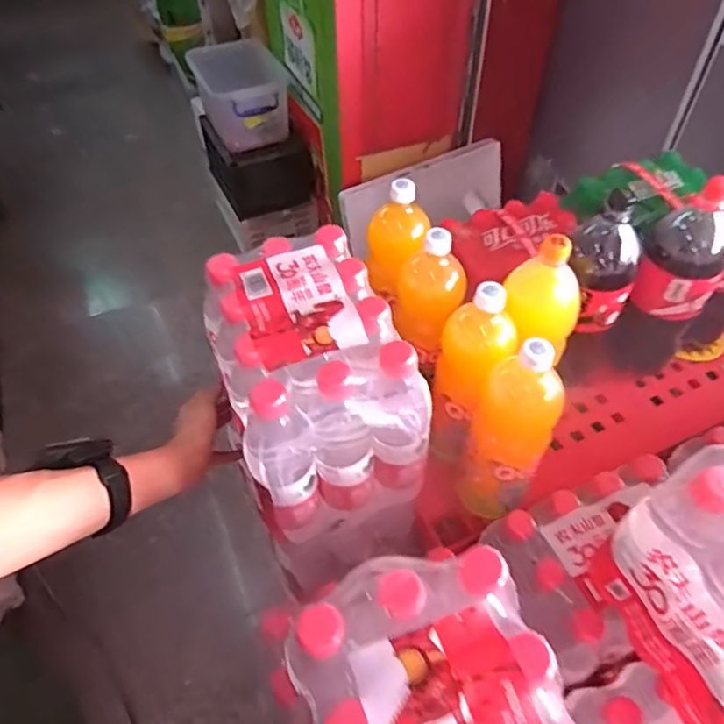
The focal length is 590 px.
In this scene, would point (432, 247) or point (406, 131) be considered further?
point (406, 131)

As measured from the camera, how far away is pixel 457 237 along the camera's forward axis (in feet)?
3.035

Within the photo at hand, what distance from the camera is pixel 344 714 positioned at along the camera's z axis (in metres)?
0.359

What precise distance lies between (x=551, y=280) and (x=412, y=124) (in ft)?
4.198

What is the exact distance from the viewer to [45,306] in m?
2.057

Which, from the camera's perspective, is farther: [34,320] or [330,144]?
[34,320]

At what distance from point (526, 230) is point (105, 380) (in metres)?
1.399

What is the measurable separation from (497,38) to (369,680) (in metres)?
1.798

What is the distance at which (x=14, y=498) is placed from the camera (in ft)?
1.507

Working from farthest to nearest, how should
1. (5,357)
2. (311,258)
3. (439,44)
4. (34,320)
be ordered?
(34,320) > (5,357) > (439,44) > (311,258)

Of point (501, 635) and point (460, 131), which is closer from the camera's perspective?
point (501, 635)

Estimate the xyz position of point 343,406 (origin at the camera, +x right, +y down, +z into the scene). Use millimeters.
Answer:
(-16, 39, 514)

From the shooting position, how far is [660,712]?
1.797 feet

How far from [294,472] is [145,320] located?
168.6cm

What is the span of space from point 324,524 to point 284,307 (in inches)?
9.45

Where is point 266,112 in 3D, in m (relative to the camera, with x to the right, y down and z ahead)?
(-0.306, -0.802, 1.899)

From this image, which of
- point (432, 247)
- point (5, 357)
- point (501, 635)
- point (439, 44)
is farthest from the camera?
point (5, 357)

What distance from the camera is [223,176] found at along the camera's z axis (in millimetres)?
2021

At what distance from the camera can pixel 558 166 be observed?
1920 millimetres

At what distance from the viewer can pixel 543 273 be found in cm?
67.4

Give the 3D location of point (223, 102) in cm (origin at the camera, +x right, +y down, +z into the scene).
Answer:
(-43.9, -81.8, 186.5)

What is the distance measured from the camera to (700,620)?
1.530ft

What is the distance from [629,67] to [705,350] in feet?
3.401
